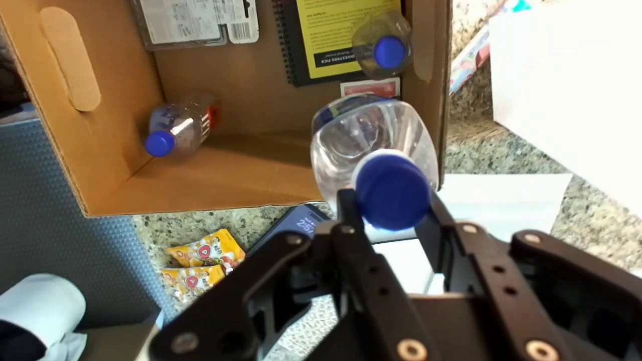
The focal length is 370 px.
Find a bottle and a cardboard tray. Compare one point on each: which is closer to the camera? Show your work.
Bottle: pixel (373, 156), depth ≈ 16.7 cm
Cardboard tray: pixel (257, 138), depth ≈ 60.1 cm
Compare the depths: 16.7 < 60.1
Closer to the camera: bottle
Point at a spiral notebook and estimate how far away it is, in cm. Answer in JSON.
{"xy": [315, 24], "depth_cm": 51.0}
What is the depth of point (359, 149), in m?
0.185
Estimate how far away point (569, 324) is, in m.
0.113
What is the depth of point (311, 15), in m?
0.504
